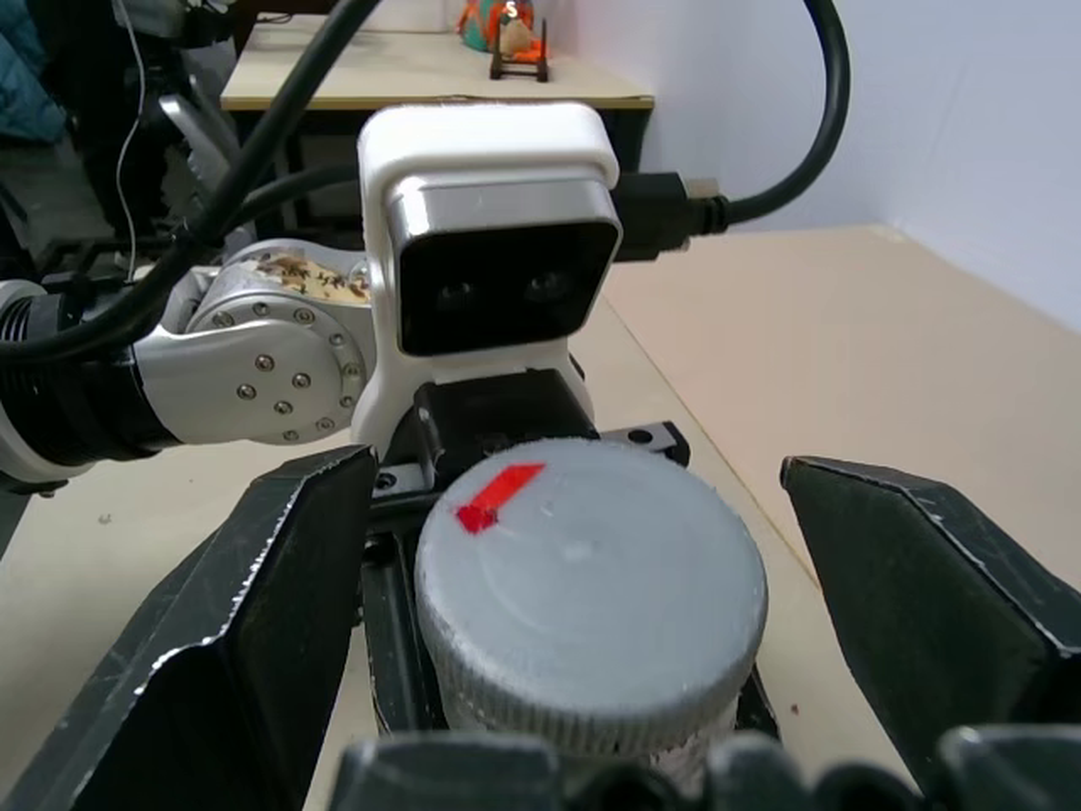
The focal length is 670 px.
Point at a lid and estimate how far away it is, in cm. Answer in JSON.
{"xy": [590, 590], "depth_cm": 8.2}
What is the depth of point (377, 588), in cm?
12.3
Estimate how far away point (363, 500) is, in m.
0.099
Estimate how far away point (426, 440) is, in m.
0.135
